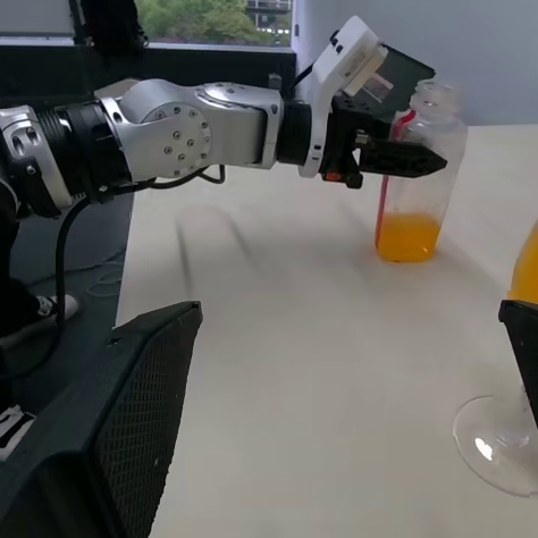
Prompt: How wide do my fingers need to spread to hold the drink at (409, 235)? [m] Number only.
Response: 0.055

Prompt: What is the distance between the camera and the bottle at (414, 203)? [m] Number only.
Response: 0.390

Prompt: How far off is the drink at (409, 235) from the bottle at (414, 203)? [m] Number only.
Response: 0.032

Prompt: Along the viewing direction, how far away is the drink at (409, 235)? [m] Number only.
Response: 0.408

